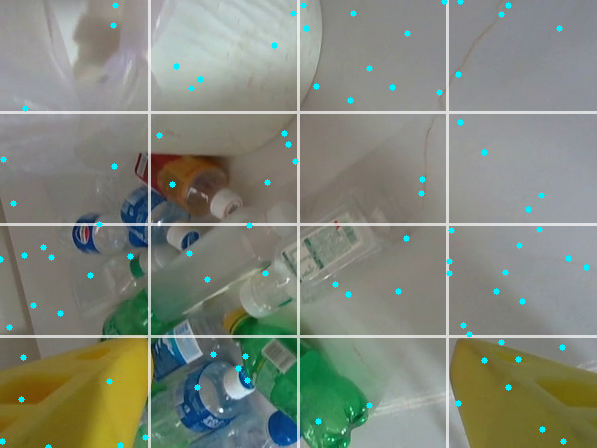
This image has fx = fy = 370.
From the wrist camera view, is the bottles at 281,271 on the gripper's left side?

yes

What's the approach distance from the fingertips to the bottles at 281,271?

19.2cm

